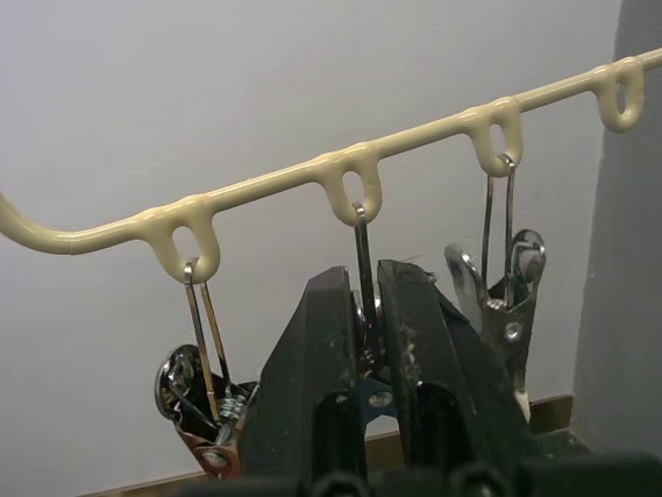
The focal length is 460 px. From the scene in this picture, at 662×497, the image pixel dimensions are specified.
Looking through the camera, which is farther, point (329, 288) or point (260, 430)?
point (329, 288)

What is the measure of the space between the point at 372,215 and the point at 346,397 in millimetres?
65

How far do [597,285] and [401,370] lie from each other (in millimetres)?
950

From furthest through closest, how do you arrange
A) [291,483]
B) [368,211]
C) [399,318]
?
[368,211] > [399,318] > [291,483]

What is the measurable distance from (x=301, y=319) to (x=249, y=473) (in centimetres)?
2.9

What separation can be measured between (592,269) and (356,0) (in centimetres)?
65.3

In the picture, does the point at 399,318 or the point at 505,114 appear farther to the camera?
the point at 505,114

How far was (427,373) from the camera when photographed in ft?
0.218

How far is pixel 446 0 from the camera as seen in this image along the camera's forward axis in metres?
0.716

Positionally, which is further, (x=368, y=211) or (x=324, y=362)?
(x=368, y=211)

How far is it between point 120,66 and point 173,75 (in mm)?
78

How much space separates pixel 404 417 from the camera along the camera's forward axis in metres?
0.067

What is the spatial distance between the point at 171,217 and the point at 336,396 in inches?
2.79

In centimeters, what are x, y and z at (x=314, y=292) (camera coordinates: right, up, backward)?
(-0.3, -0.9, -9.1)

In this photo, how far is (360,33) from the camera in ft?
2.365

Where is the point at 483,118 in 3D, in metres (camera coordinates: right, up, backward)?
(0.043, 0.037, -0.128)

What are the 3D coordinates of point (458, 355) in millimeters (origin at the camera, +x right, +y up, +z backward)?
(20, -17, -71)

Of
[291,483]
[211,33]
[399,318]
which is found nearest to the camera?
[291,483]

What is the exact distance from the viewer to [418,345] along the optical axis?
0.071 metres

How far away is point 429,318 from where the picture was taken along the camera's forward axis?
0.077m

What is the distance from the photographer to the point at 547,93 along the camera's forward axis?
13.4 cm

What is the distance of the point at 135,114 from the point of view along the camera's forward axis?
0.717 m

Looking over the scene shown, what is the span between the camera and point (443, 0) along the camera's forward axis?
0.716 meters
